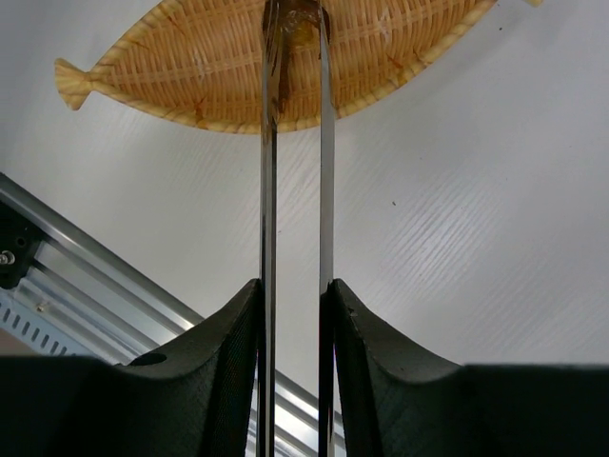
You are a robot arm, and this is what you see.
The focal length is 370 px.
Q1. Does the camera see the spot at pixel <470, 362> at a greater distance than the spot at pixel <361, 105>?
A1. Yes.

Q2. Give the 3D distance separating the spot at pixel <470, 362> and the spot at pixel <574, 328>. Round it.
A2. 3 inches.

Q3. How far away from the viewer does the spot at pixel <446, 318> sit? Round it.
A3. 12 inches.

Q4. Compute the depth of the spot at pixel <256, 15> in camera coordinates. Round it.
A4. 10 inches.

Q5. Depth of the spot at pixel <416, 212> from the viewer? Round it.
A5. 11 inches.

Q6. How far apart, point to point, are the spot at pixel <361, 105> and the spot at pixel <446, 318>? Round it.
A6. 7 inches.

